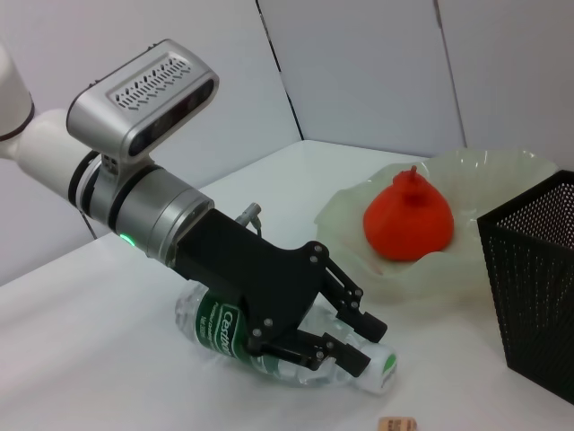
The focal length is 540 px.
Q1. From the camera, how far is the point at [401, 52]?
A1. Around 27 inches

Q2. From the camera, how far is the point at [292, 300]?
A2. Around 13 inches

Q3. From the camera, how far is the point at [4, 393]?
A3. Around 21 inches

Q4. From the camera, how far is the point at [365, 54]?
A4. Around 29 inches

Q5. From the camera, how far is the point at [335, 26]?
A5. Around 30 inches

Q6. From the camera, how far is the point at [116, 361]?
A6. Around 20 inches

